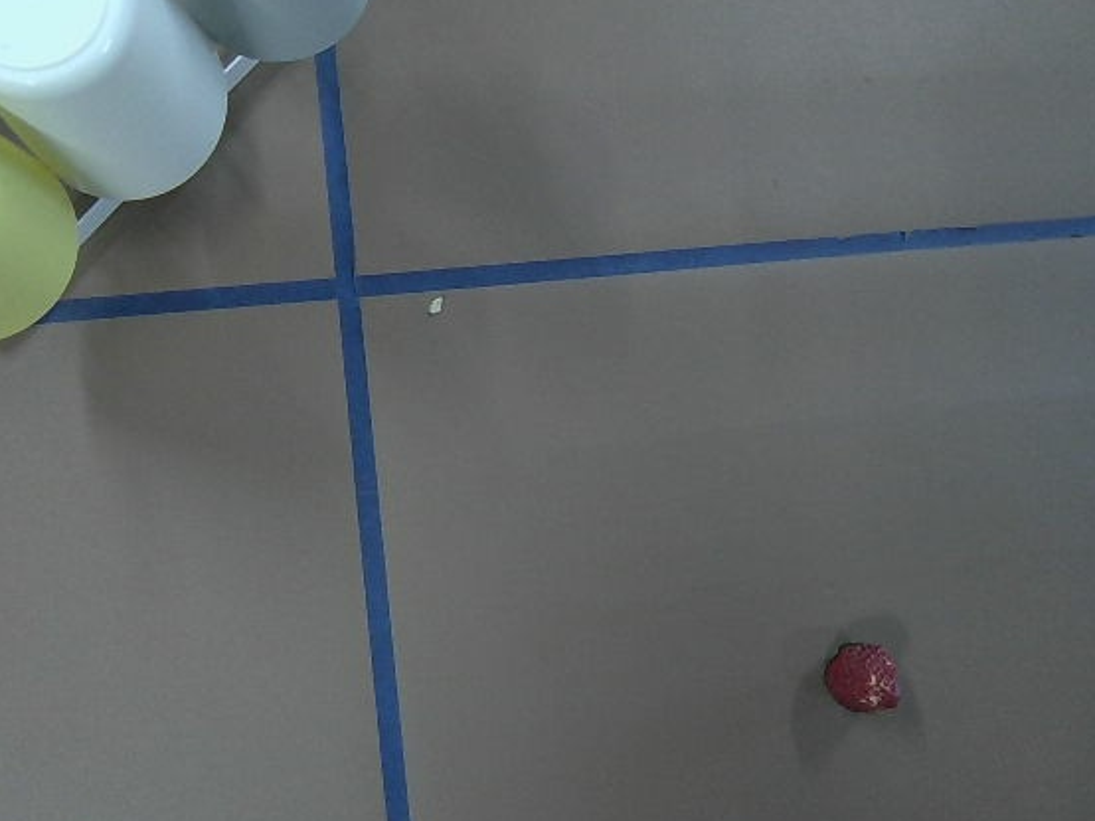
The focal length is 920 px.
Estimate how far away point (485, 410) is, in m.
0.42
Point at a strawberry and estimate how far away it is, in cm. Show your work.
Location: (860, 677)
Edges: (825, 677), (896, 677)
Span in pixels = 896 - 825 = 71 px
Actual span ≈ 2.9 cm
Depth = focal length * actual span / span in pixels = 920 * 2.9 / 71 = 37.6 cm
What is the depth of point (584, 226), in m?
0.43
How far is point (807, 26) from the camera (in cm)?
44.6
